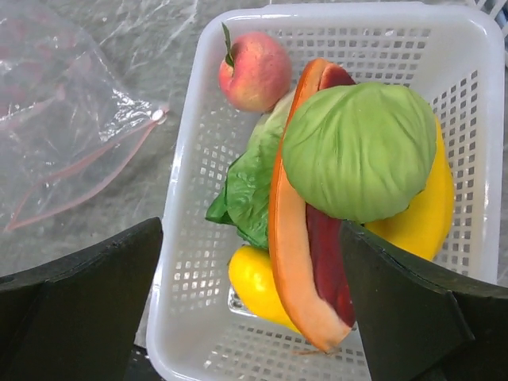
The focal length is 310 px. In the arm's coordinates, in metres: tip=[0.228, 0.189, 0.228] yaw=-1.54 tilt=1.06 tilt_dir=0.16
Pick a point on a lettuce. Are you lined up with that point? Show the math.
Lettuce: at (240, 205)
Where the gripper would land if lowered straight down: (287, 233)
Gap right in the picture ≈ -0.043 m
Gap up in the picture ≈ 0.024 m
Picture right, in the arm's axes = (cos(yaw), sin(yaw)) = (cos(-1.54), sin(-1.54)) = (0.031, -1.000)
Picture up, in the arm's axes = (-sin(yaw), cos(yaw)) = (1.000, 0.031)
Move = gap right × picture right + gap up × picture up = -0.043 × (0.031, -1.000) + 0.024 × (1.000, 0.031) = (0.023, 0.044) m
Target = tip + move = (0.228, 0.189) + (0.023, 0.044) = (0.251, 0.233) m
Length of the move = √(0.023² + 0.044²) = 0.050 m
Lined up (within 0.02 m)? 0.050 ≥ 0.02, so no
